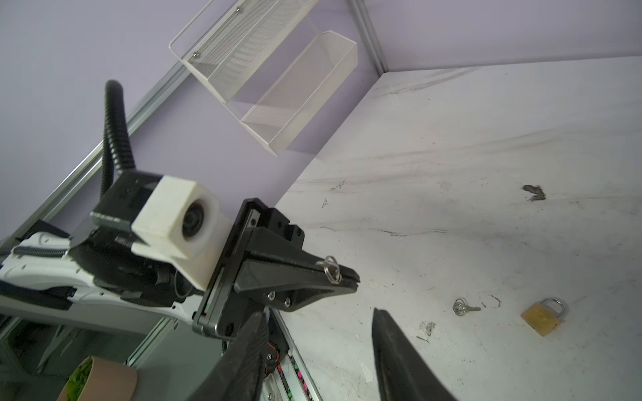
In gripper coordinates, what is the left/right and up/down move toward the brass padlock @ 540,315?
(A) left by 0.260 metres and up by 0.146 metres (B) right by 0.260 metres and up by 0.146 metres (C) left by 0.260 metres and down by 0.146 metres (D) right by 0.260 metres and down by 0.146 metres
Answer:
D
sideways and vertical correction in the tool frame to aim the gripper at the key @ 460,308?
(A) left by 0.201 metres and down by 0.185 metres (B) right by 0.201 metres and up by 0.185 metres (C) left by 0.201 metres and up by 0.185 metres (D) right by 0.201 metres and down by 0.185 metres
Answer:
D
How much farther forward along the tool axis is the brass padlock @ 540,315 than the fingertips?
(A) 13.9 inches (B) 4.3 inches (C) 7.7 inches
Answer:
B
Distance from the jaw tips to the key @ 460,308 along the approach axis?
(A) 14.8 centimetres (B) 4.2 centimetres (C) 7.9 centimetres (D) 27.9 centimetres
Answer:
A
